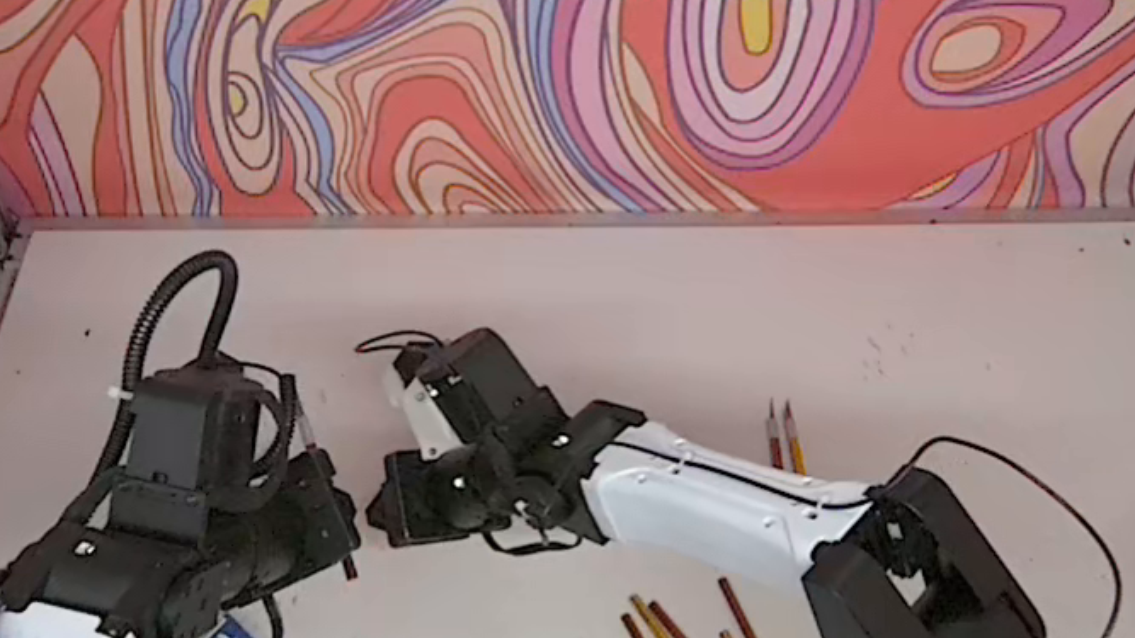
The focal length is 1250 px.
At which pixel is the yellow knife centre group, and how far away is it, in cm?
(635, 603), 96.2 cm
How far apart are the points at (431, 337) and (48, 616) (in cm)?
39.0
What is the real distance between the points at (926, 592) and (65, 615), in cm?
42.5
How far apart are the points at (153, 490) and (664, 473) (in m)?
0.277
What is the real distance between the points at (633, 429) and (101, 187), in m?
0.717
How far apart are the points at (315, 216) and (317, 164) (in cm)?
6.5
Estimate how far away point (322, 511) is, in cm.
72.5
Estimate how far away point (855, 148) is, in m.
1.217
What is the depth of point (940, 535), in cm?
61.5
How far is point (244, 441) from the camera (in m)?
0.647
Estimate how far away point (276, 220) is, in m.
1.256
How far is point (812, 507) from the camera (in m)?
0.633
